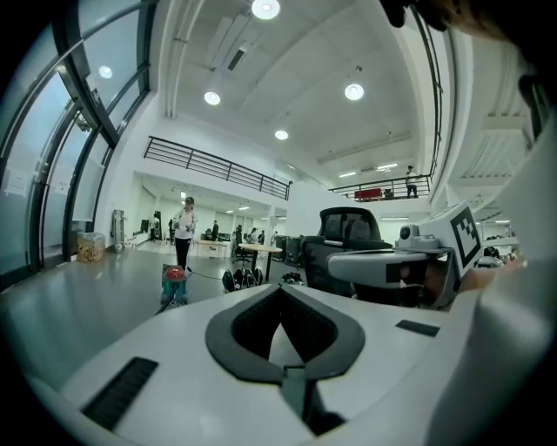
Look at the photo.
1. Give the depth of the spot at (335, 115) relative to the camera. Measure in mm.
4421 mm.
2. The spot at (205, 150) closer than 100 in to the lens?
Nope.
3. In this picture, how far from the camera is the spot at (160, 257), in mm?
2969 mm.
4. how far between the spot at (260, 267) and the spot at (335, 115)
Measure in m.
6.651 m.
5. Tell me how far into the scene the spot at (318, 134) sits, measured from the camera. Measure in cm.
572.8 cm.
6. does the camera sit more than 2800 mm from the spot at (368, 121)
Yep.
